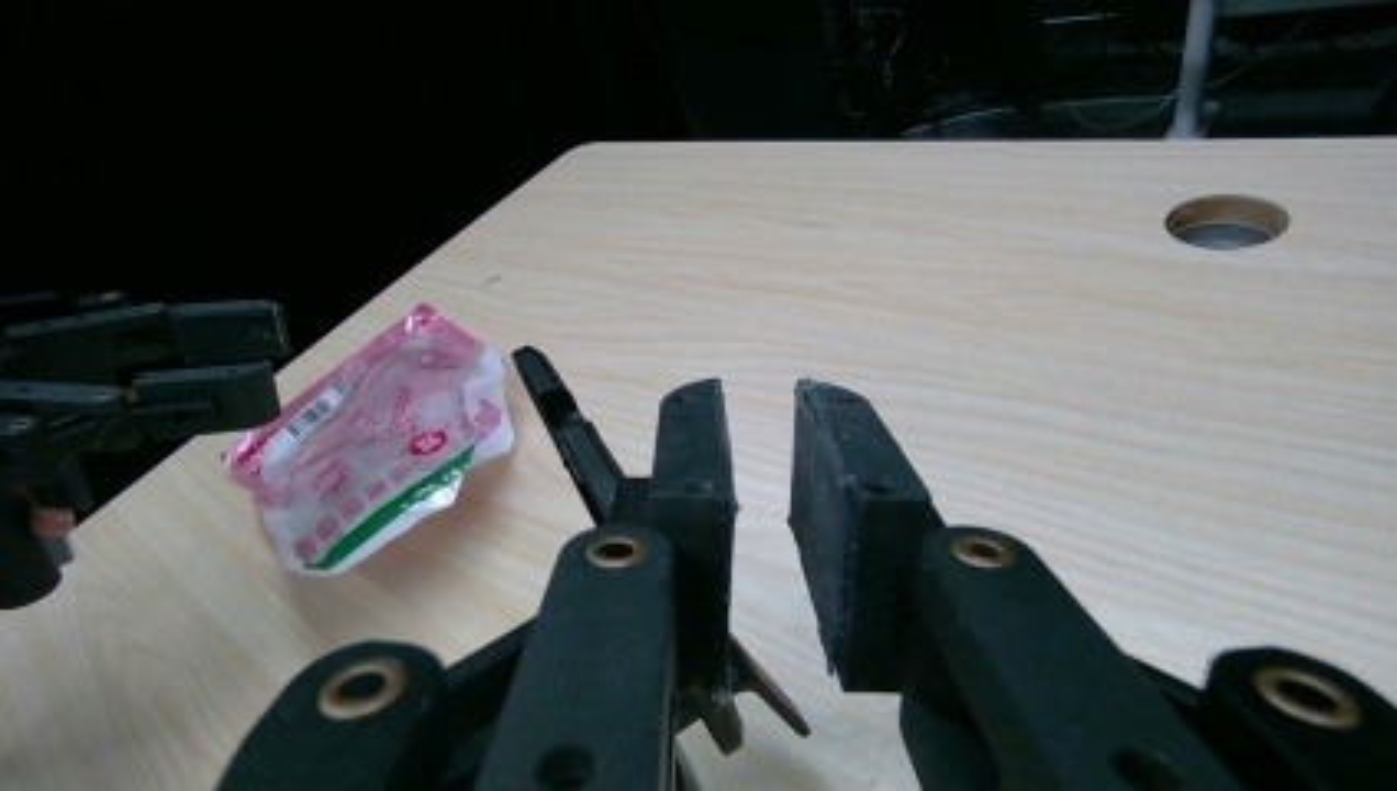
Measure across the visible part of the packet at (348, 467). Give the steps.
Actual span ≈ 14.5 cm
Endpoints: (266, 529), (499, 356)
Apparent span = √((499 − 266)² + (529 − 356)²) = 290 px
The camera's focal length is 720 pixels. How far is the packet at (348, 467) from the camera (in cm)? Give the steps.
Depth = focal length × actual span ÷ apparent span = 720 × 14.5 ÷ 290 = 36.0 cm
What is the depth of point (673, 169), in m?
0.59
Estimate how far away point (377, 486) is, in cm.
33.6
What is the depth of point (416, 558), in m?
0.35
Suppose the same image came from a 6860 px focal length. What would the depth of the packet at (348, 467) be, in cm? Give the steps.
Depth = focal length × actual span ÷ apparent span = 6860 × 14.5 ÷ 290 = 343.0 cm
